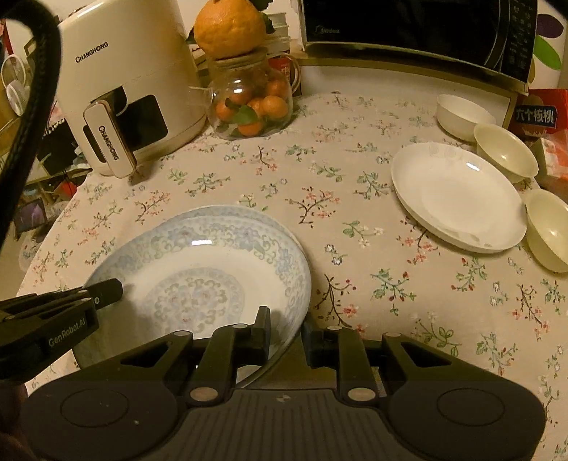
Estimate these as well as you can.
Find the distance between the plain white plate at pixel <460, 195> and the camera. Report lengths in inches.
10.8 inches
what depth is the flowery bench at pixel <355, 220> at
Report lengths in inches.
10.2 inches
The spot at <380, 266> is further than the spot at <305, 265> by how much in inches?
2.4 inches
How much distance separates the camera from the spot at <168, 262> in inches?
8.2 inches
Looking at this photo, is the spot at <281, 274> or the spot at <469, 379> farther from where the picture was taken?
the spot at <281, 274>
